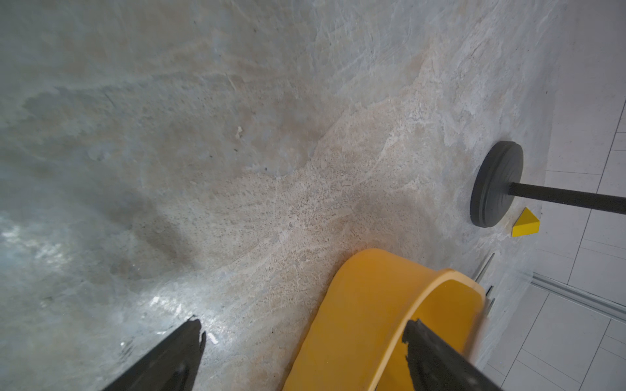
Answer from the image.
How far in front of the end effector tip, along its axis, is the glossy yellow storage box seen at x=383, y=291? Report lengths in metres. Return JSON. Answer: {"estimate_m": 0.036}
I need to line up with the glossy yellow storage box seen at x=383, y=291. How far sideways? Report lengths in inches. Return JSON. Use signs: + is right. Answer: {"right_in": 1.9}
